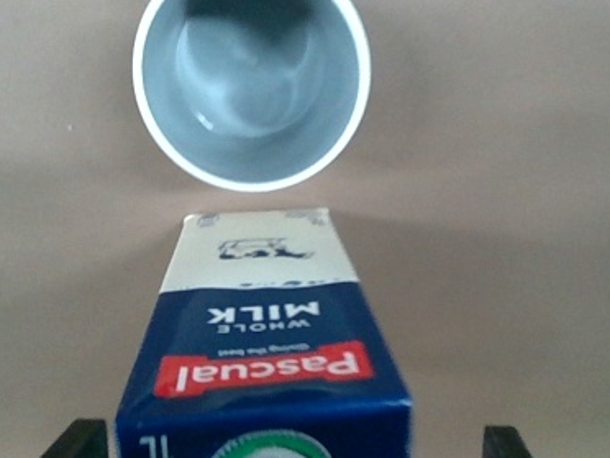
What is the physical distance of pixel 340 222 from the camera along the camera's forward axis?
1.111 feet

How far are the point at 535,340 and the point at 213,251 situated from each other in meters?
0.214

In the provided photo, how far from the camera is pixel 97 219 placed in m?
0.328

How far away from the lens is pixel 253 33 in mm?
306

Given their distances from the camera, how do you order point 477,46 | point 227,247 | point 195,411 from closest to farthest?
point 195,411 < point 227,247 < point 477,46

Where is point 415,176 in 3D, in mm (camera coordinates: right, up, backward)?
(59, 28, -335)

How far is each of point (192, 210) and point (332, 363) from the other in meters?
0.193

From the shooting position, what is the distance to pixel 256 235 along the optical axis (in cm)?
28.1

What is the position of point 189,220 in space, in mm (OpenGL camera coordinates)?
(-57, 4, -320)

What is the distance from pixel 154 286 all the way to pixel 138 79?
0.492ft

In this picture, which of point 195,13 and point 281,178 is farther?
point 195,13

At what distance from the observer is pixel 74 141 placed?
0.316 meters

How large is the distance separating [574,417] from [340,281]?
0.834 feet

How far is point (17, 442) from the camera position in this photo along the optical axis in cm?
36.1

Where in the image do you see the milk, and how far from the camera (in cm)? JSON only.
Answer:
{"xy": [273, 370], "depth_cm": 15.1}

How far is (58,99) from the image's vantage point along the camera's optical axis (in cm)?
31.0

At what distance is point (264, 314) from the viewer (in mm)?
187

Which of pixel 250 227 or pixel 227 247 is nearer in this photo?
pixel 227 247

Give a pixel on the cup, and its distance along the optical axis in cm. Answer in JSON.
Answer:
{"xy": [253, 68], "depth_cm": 31.1}
